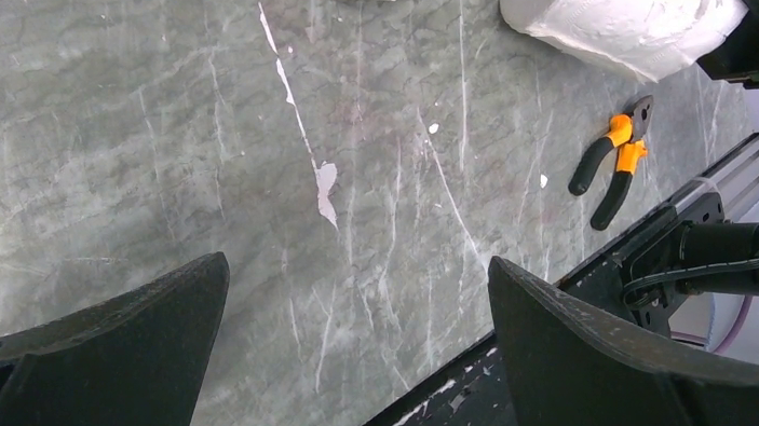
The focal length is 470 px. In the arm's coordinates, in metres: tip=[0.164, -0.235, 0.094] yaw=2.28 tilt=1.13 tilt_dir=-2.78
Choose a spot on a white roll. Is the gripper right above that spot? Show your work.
White roll: at (637, 9)
Where the gripper would land: (257, 266)
Error right in the image ≈ 0.171 m
Error up in the image ≈ 0.142 m
Image right, in the arm's axes = (cos(yaw), sin(yaw)) = (cos(2.28), sin(2.28)) = (-0.651, 0.759)
Image up, in the arm's axes = (-sin(yaw), cos(yaw)) = (-0.759, -0.651)
Move = error right × image right + error up × image up = 0.171 × (-0.651, 0.759) + 0.142 × (-0.759, -0.651) = (-0.219, 0.037) m
New position = tip + move = (0.164, -0.235) + (-0.219, 0.037) = (-0.055, -0.198) m
Length of the move = √((-0.219)² + 0.037²) = 0.222 m
Lined up (within 0.02 m)? 0.222 ≥ 0.02, so no
